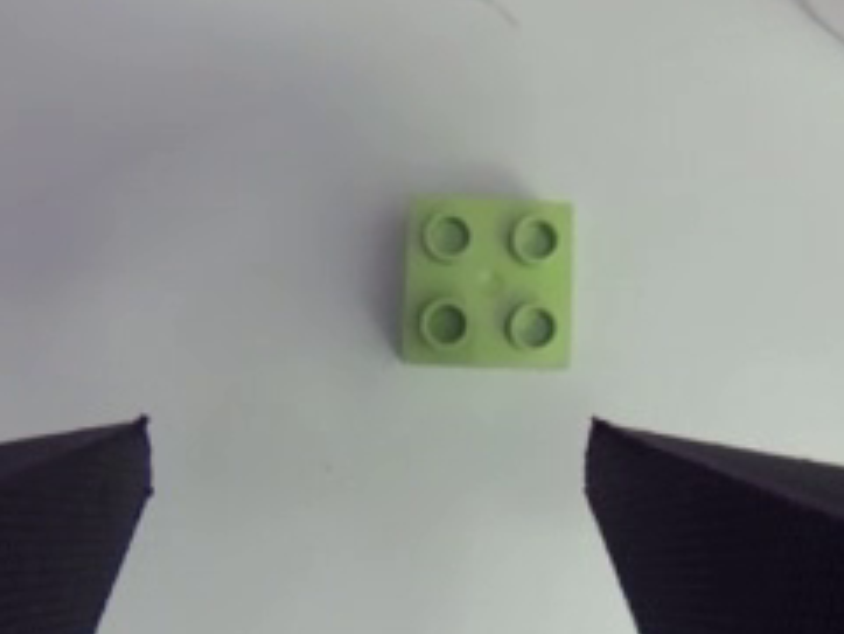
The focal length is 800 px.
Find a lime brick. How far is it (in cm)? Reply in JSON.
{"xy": [488, 278], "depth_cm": 14.6}
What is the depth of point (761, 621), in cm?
6.4
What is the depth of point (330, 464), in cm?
16.0
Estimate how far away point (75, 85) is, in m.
0.174
